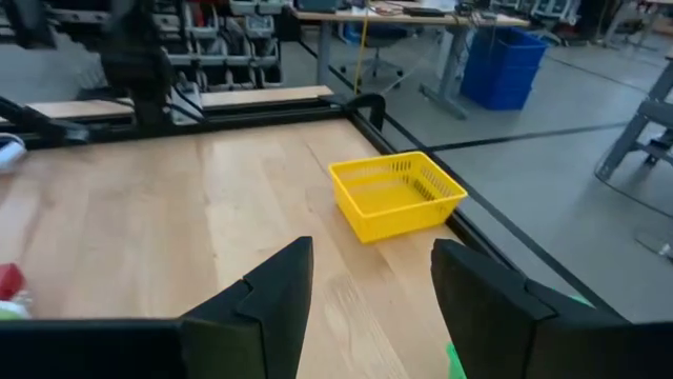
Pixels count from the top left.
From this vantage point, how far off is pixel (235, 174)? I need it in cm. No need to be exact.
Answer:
51 cm
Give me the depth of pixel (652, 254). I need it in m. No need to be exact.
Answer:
1.69 m
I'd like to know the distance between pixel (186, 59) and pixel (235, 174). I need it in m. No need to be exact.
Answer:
1.76 m
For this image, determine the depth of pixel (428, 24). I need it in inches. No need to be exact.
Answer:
91 in
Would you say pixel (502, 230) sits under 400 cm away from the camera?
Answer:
yes
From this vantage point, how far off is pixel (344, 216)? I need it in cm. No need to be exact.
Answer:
46 cm
